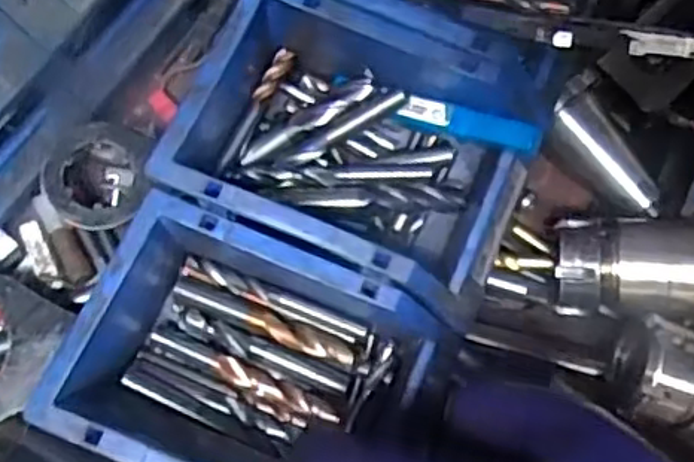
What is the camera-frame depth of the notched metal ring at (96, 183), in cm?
44.2
